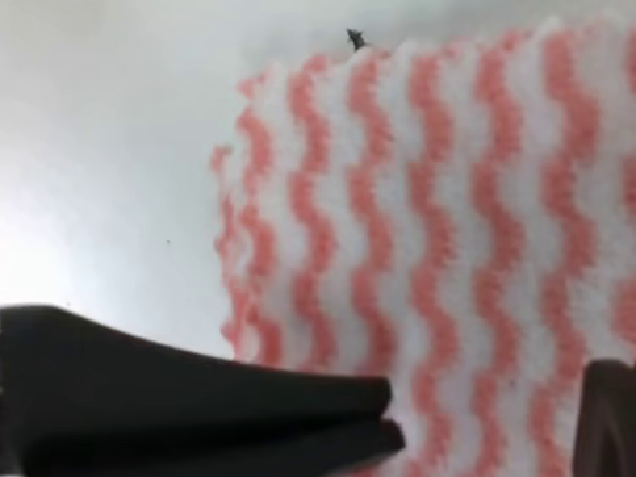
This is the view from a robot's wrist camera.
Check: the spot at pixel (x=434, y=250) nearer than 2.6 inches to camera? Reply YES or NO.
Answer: NO
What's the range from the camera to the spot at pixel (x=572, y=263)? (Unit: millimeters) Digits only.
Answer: 146
